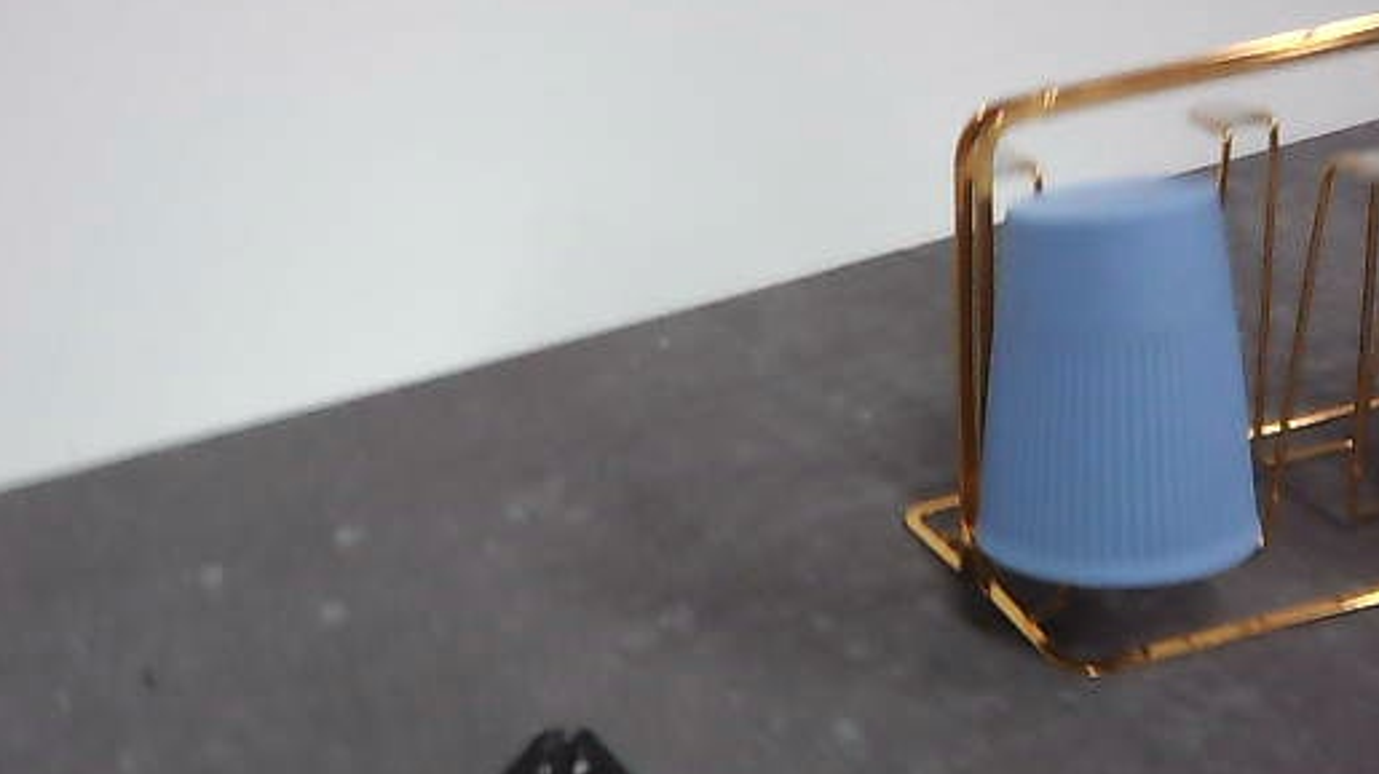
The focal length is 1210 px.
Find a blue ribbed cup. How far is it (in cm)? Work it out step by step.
Position in the image: (1117, 459)
Edges: (1119, 183), (1119, 585)
Apparent size = 585 - 183 = 402 px
Physical size ≈ 11.7 cm
Distance from the camera = focal length · physical size / apparent size = 1210 · 11.7 / 402 = 35.2 cm
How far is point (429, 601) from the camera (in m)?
0.50
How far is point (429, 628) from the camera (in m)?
0.49
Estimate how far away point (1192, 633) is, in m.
0.40
